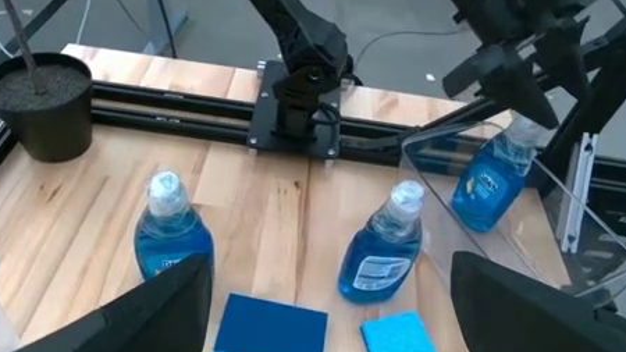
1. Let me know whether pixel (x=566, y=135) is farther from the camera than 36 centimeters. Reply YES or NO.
YES.
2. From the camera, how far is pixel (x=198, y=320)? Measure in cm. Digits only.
9.3
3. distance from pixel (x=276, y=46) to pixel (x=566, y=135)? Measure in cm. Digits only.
204.3
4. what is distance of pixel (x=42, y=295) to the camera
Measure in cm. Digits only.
43.9
